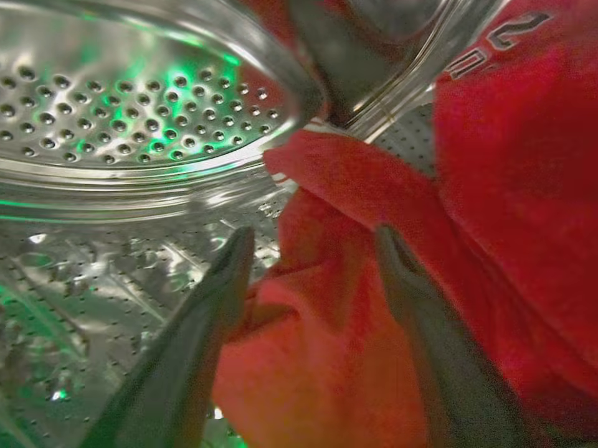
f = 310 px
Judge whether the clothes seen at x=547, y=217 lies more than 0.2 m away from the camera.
no

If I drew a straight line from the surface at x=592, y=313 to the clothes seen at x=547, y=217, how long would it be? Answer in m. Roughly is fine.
The distance is about 0.04 m.

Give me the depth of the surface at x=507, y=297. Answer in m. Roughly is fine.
Maybe 0.12 m.

